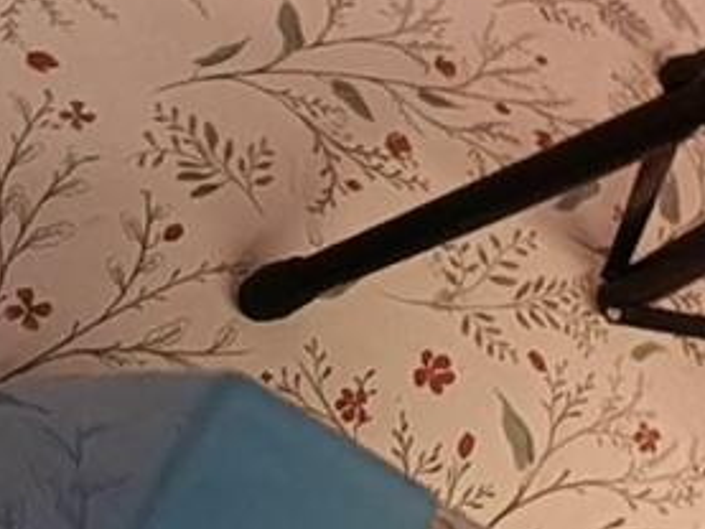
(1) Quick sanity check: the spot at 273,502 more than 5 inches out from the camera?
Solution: No
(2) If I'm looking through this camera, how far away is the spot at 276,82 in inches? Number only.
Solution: 13.2
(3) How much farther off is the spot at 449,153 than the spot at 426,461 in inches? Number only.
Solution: 2.2
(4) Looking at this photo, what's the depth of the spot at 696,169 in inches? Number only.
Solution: 16.8
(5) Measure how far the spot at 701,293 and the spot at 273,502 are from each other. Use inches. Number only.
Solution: 14.2
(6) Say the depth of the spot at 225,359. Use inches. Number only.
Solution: 11.2
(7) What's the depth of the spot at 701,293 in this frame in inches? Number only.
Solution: 15.5
